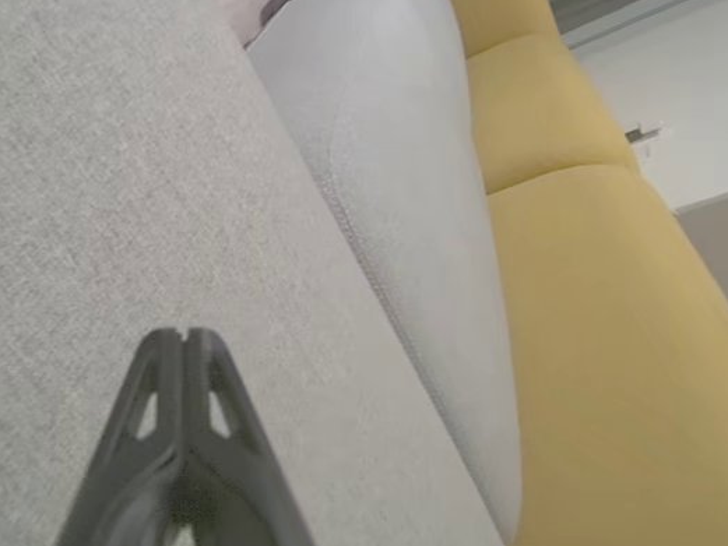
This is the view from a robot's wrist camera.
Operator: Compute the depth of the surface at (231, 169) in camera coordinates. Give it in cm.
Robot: 29.2 cm
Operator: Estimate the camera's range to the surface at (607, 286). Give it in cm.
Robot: 130.7 cm
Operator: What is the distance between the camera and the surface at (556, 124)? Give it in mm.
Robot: 1964 mm
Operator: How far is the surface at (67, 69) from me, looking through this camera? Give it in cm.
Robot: 20.2 cm
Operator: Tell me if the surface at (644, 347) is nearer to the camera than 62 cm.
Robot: no
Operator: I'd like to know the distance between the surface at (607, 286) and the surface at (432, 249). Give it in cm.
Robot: 63.5 cm
